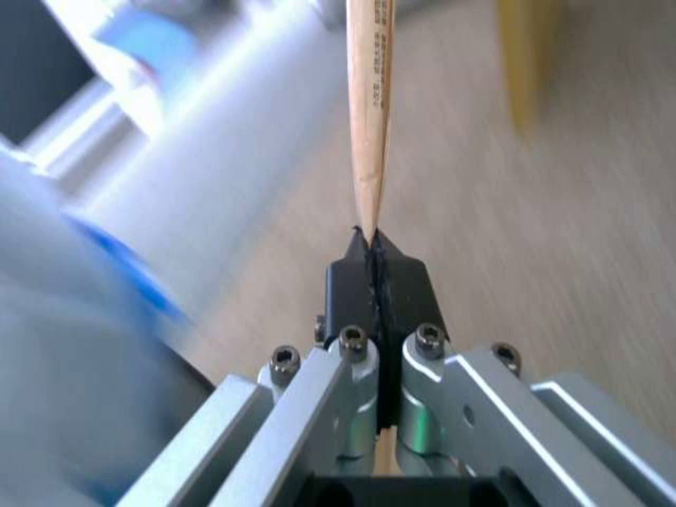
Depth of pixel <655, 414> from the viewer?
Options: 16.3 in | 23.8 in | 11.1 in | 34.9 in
11.1 in
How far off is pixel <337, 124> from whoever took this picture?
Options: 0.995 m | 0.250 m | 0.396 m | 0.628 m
0.995 m
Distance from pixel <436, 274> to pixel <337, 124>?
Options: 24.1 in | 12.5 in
24.1 in
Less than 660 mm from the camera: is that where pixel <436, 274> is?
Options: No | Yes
Yes
